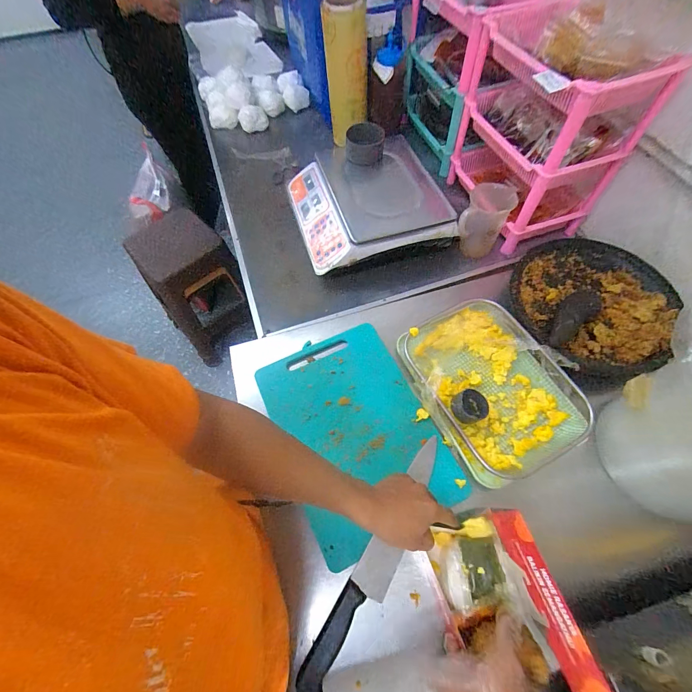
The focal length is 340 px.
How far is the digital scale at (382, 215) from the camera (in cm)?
79.1
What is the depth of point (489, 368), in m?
0.558
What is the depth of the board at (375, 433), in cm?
57.6
